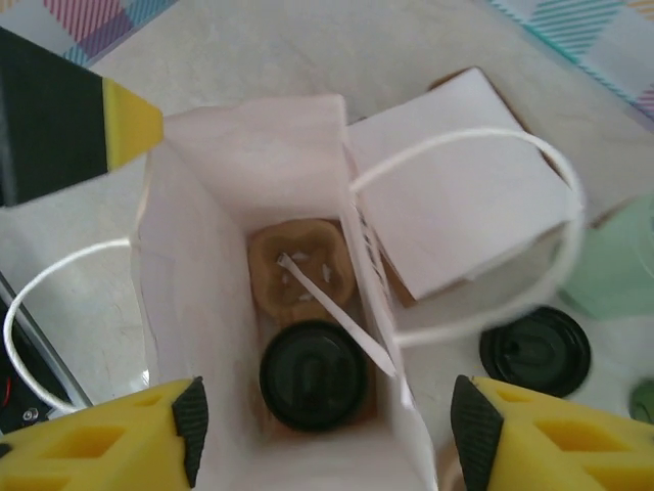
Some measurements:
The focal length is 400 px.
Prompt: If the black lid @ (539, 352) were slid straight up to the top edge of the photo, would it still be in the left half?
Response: no

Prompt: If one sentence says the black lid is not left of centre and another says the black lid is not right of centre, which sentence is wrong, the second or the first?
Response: the second

